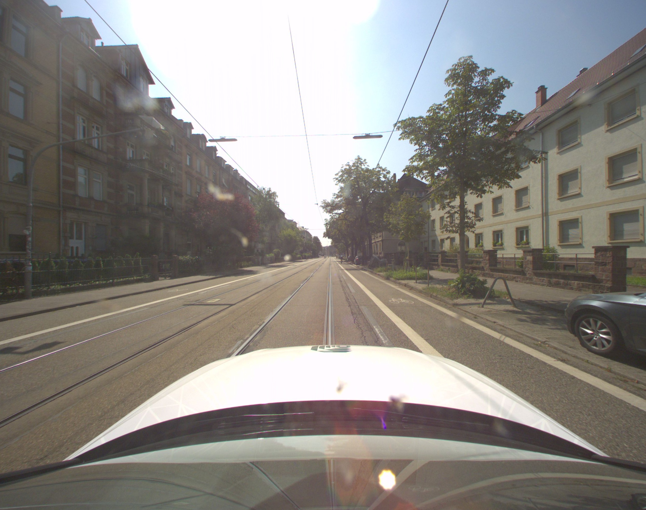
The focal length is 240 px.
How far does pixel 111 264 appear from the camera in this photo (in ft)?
41.7

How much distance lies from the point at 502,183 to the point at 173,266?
19.6m

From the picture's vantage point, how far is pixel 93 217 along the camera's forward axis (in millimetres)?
17485

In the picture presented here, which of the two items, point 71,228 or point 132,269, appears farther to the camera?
point 71,228

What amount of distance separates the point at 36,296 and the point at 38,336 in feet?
21.9

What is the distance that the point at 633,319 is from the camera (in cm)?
332

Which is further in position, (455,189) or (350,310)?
(455,189)

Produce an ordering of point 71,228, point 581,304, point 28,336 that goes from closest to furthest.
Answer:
point 581,304 → point 28,336 → point 71,228

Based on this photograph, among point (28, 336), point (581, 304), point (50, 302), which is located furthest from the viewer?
point (50, 302)

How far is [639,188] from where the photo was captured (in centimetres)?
1165

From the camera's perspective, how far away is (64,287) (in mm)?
10068

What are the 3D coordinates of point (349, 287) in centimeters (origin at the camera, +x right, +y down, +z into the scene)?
(105, 160, 1162)

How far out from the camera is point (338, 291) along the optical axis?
10.2 metres

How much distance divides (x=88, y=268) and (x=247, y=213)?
51.7 ft

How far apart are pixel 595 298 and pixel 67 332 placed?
31.7 feet

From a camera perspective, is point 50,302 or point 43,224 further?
point 43,224

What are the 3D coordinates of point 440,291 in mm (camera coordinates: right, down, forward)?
(4293, 1424, 9170)

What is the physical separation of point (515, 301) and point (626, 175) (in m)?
11.7

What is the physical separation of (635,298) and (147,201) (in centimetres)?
2594

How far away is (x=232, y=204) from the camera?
25793 millimetres

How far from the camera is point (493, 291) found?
879 centimetres

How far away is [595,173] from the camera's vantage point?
1361 centimetres

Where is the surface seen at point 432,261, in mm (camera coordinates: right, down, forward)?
(10111, 786, 23305)
